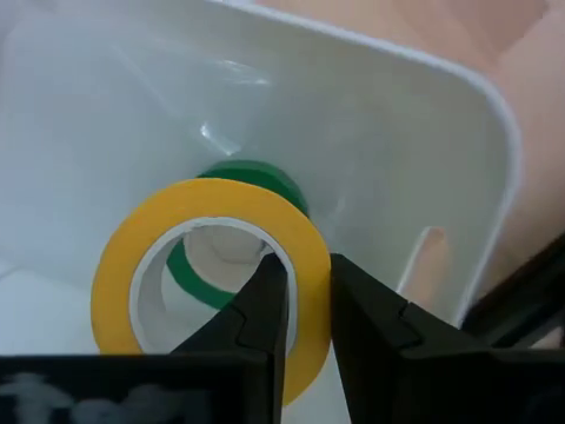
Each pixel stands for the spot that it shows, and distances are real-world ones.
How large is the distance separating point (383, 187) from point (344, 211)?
0.021m

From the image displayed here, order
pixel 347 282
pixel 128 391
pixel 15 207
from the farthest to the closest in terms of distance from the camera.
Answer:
pixel 15 207 > pixel 347 282 > pixel 128 391

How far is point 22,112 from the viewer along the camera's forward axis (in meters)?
0.175

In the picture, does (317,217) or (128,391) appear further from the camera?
(317,217)

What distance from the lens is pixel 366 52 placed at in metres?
0.163

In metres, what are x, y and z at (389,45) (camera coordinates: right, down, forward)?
(0.045, -0.071, 0.162)

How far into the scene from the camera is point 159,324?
11.1 centimetres

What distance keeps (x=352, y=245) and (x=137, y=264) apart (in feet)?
0.369

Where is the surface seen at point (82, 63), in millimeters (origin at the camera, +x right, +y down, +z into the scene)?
(-89, -67, 168)

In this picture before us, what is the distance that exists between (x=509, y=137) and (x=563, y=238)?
5.5cm

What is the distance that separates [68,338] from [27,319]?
0.079ft

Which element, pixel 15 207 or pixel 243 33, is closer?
pixel 243 33

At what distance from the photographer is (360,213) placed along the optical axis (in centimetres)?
18.1

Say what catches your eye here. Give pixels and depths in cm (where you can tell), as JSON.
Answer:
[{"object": "white bin", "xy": [419, 119], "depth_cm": 16.9}, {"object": "yellow tape roll", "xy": [212, 278]}, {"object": "green tape roll", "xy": [256, 179]}]

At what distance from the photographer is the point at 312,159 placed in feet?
0.576

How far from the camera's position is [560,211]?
178mm

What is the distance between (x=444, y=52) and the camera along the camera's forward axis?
16.2 cm

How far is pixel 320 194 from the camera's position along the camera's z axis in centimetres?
18.0
